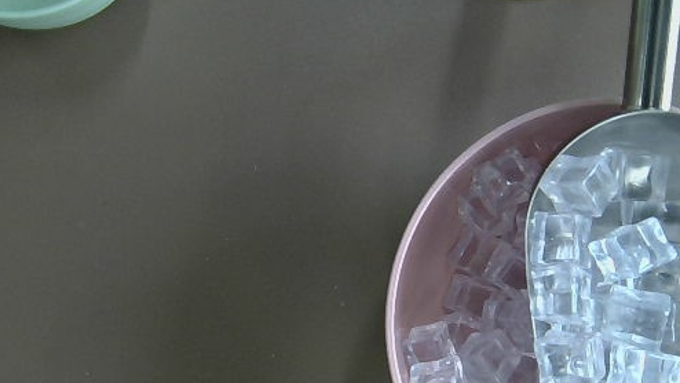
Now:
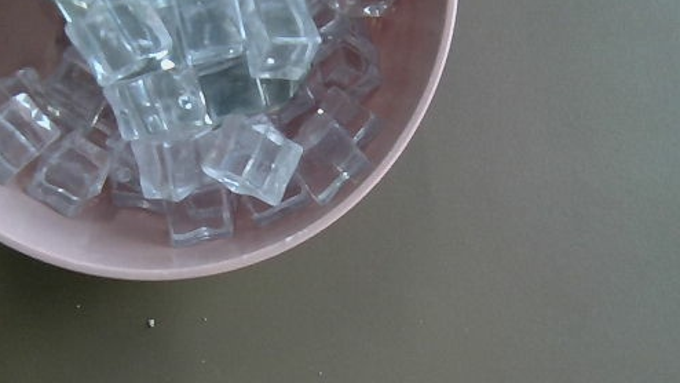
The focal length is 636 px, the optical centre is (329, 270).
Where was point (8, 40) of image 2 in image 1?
[420, 287]
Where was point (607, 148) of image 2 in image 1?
out of view
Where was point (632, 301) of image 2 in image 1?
out of view
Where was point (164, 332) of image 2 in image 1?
out of view
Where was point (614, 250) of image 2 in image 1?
out of view
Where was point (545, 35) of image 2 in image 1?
out of view
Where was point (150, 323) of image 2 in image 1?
out of view
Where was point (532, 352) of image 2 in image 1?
out of view
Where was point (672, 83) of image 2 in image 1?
out of view
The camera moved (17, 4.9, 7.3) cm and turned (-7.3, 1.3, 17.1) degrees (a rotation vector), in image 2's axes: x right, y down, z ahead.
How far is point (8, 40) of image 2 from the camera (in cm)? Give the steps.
Match in image 1: (420, 287)
Lens distortion: small
Corrected for the turn = (420, 287) rotated by (7.3, -1.3, -17.1) degrees = (395, 181)
Parallax in x = 395 - 8 = 387 px
Pixels from centre = 395 - 329 = 66 px
Depth = (focal length * move right - pixels from centre * move ahead) / parallax = (636 * 17 - 66 * 7.3) / 387 = (10812 - 481.8) / 387 = 10330.2 / 387 = 26.7 cm
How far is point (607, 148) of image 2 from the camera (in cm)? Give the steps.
Match in image 1: out of view, so can't triangulate
Depth ~ 31.0 cm
